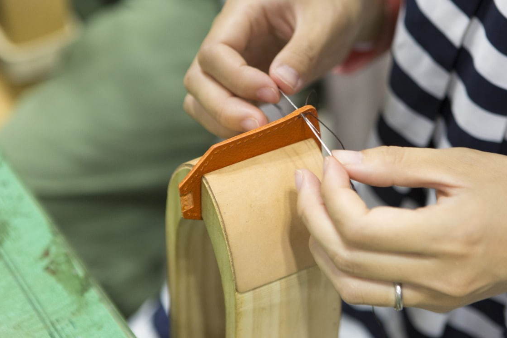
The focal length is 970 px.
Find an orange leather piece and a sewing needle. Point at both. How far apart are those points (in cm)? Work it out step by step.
Orange leather piece: at (245, 151), depth ≈ 48.2 cm
Sewing needle: at (309, 124), depth ≈ 48.4 cm
Offset in the image plane ≈ 3.5 cm
Depth offset = 48.4 − 48.2 = 0.2 cm
Total distance = √(offset in the image plane² + depth offset²) = √(3.5² + 0.2²) = 3.5 cm
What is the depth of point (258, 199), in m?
0.47
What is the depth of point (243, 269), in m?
0.46
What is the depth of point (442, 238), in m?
0.43
